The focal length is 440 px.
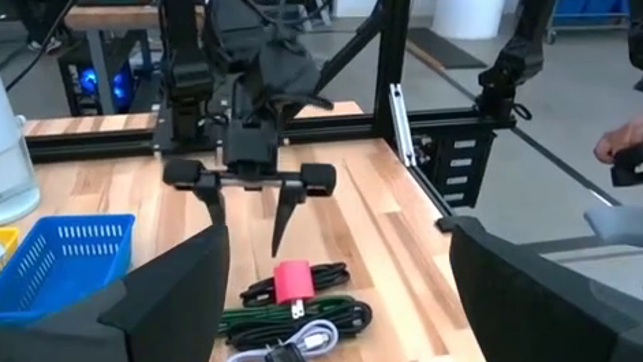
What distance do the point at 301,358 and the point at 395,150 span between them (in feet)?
1.61

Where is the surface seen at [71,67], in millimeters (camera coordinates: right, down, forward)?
(-1419, -643, 2424)

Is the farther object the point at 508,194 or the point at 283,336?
the point at 508,194

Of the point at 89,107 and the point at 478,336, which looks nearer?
the point at 478,336

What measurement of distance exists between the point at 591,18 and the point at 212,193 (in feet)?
19.48

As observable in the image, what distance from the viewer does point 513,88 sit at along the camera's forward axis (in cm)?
86.6

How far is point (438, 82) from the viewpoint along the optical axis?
365.6 centimetres

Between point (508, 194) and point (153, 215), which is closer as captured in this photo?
point (153, 215)

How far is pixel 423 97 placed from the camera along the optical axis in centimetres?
333.7

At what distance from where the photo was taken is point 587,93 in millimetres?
3704

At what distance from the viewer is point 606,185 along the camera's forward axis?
8.033 ft

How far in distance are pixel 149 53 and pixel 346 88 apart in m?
1.45

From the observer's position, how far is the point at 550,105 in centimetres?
343.6

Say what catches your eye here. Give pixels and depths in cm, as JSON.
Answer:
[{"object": "red block", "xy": [295, 283], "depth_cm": 45.4}]

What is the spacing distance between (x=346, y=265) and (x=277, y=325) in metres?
0.14

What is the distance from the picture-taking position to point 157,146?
0.75 m

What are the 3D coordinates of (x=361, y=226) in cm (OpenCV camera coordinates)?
(5.4, 6.2, 62.0)

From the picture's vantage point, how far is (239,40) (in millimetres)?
502
